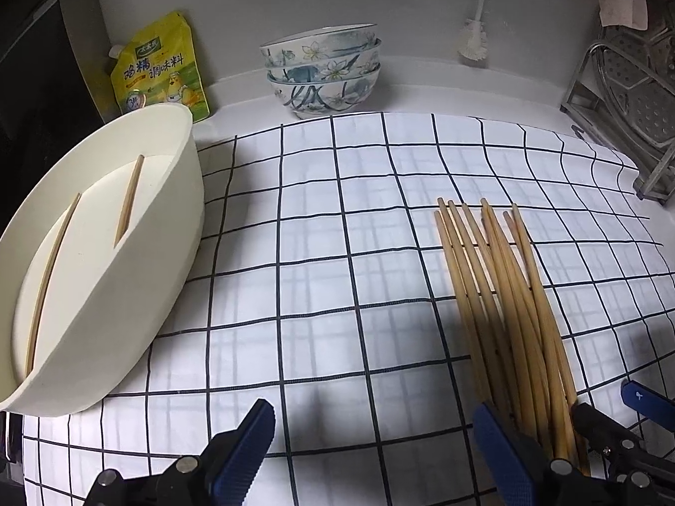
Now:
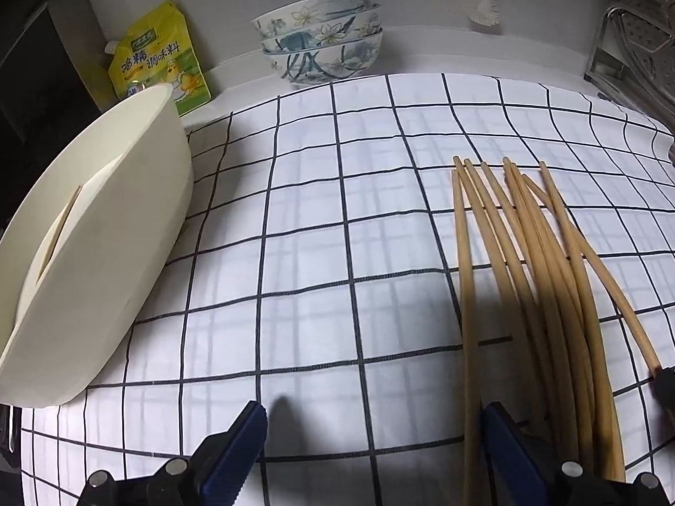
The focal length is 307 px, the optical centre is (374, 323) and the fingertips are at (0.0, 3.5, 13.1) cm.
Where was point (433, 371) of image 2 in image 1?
[425, 380]
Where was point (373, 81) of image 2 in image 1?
[370, 118]
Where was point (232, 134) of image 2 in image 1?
[237, 158]
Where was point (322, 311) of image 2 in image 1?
[334, 332]
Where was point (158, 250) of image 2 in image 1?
[181, 270]
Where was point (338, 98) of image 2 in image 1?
[338, 132]
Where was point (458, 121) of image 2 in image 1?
[443, 161]
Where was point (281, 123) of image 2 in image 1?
[285, 152]
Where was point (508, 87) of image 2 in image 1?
[489, 128]
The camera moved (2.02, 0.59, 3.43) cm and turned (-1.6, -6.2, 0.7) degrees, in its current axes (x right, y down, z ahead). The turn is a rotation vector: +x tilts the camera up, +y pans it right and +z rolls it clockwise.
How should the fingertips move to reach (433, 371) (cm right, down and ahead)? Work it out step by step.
Same point in image 1: (425, 380)
Lens distortion: small
Corrected for the turn = (425, 380) rotated by (1.6, 6.2, -0.7) degrees = (460, 372)
Disparity in x = 460 - 433 = 27 px
Pixels from centre = 460 - 374 = 86 px
Depth = (focal length * move right - pixels from centre * move ahead) / disparity = (307 * 2.02 - 86 * 3.43) / 27 = (620.14 - 294.98) / 27 = 325.16 / 27 = 12.0 cm
Right of the camera = (x - centre x) * depth / focal length = (433 - 374) * 12.0 / 307 = 2.3 cm
Down from the camera = (y - centre y) * depth / focal length = (371 - 323) * 12.0 / 307 = 1.9 cm
From the fingertips = (right, down, depth) - fingertips = (2.3, 1.9, 12.0) - (0.0, 3.5, 13.1) = (2.3, -1.6, -1.1) cm
Would the fingertips close on that exact spot? maybe
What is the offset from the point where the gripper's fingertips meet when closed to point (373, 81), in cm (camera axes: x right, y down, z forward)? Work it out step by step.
Same point in image 1: (370, 118)
Lens distortion: significant, but it mostly cancels in the depth
Corrected for the turn = (370, 118) rotated by (1.6, 6.2, -0.7) degrees = (401, 104)
Disparity in x = 401 - 373 = 28 px
Pixels from centre = 401 - 374 = 27 px
Depth = (focal length * move right - pixels from centre * move ahead) / disparity = (307 * 2.02 - 27 * 3.43) / 28 = (620.14 - 92.61) / 28 = 527.53 / 28 = 18.8 cm
Right of the camera: about -0.1 cm
Down from the camera: about -19.2 cm
From the fingertips = (right, down, depth) - fingertips = (-0.1, -19.2, 18.8) - (0.0, 3.5, 13.1) = (-0.1, -22.7, 5.7) cm
Would the fingertips close on that exact spot? no
